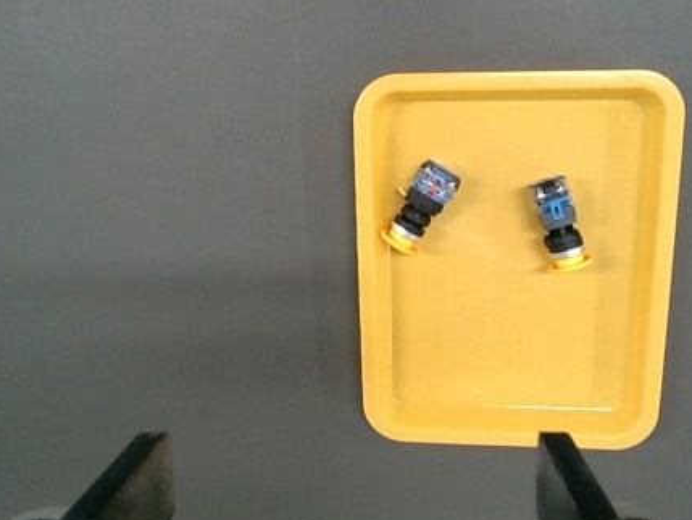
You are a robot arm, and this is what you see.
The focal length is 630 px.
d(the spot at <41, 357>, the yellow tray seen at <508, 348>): 47.9 cm.
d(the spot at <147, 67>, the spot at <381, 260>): 27.5 cm.
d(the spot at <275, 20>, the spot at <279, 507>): 48.8 cm.
